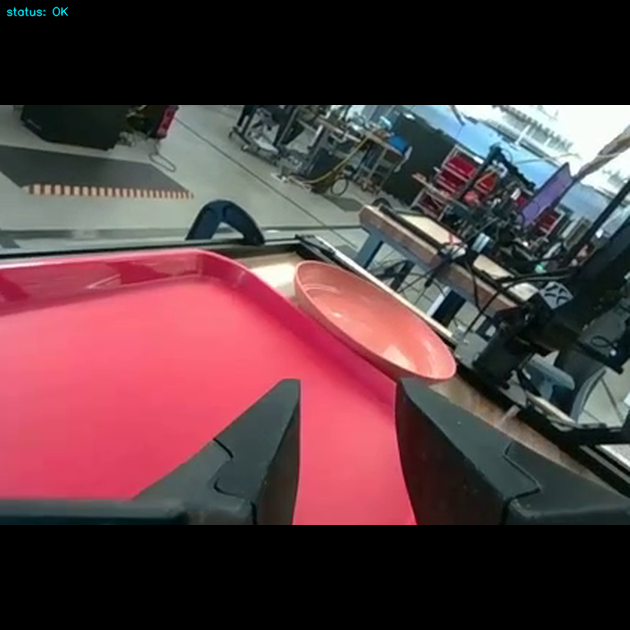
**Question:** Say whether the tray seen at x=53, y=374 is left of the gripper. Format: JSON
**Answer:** {"value": true}

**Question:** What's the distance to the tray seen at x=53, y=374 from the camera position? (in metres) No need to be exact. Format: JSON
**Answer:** {"value_m": 0.30}

